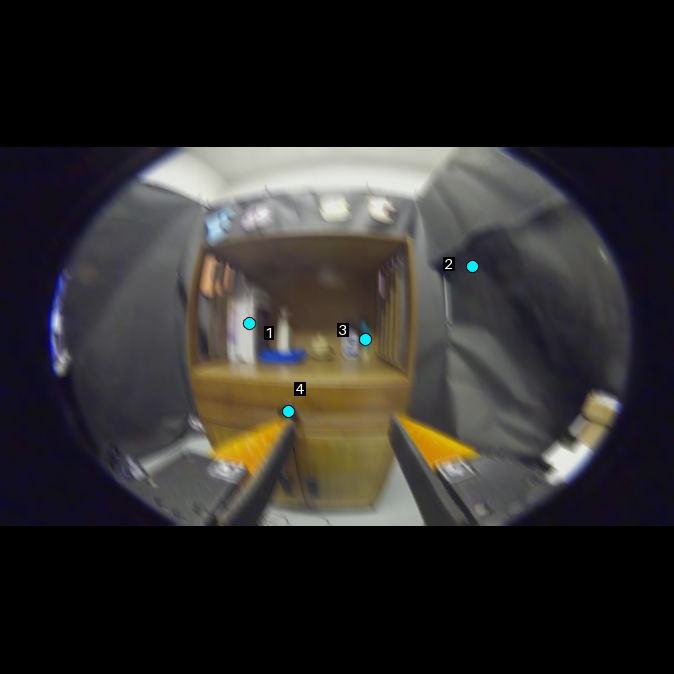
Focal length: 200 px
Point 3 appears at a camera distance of 742 mm.
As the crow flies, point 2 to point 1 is 1041 mm.
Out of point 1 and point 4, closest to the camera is point 4.
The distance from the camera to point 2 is 747 mm.
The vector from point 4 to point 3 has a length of 462 mm.
